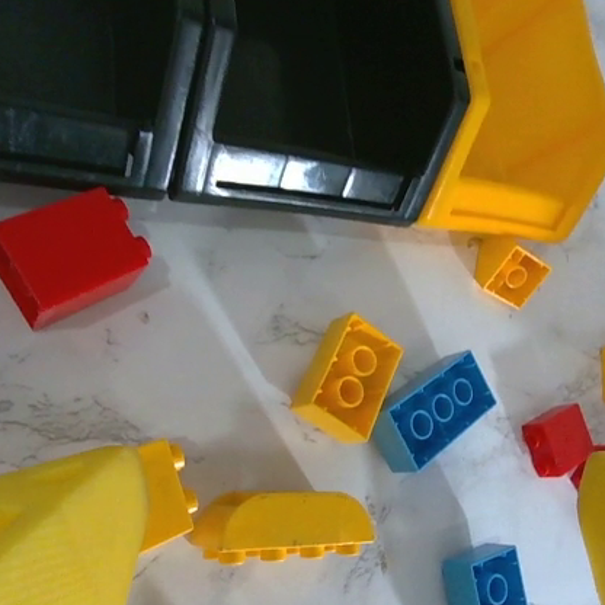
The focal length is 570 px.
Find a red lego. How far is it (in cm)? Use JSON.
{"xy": [66, 253], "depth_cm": 18.6}
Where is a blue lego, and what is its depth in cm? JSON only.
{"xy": [432, 409], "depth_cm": 26.7}
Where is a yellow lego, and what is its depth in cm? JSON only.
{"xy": [341, 391], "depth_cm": 25.1}
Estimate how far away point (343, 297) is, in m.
0.28
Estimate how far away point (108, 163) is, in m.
0.20
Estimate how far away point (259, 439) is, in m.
0.24
